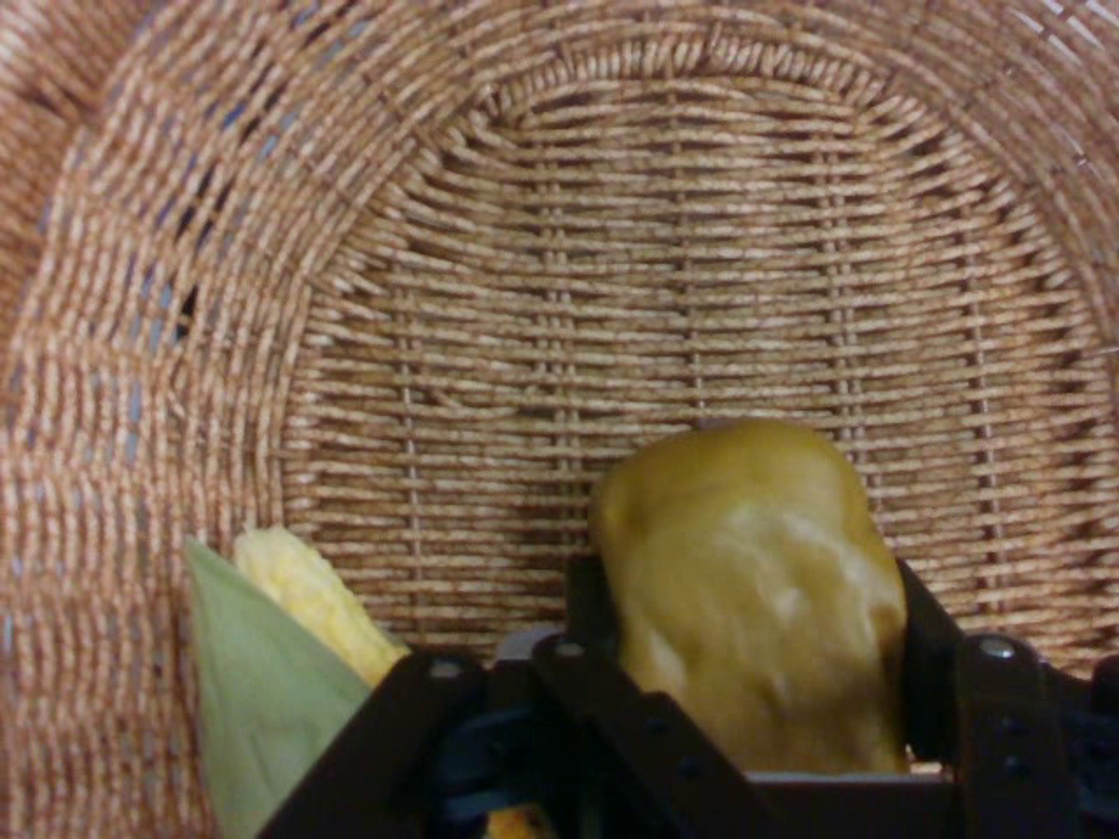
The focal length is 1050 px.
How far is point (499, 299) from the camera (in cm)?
22.7
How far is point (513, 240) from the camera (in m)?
0.228
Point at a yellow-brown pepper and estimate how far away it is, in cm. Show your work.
Pixel: (754, 595)
Edges: (612, 596), (904, 596)
Span in the image = 904 - 612 = 292 px
True span ≈ 4.3 cm
Depth = focal length * true span / span in the image = 1050 * 4.3 / 292 = 15.5 cm
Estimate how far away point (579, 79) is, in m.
0.229
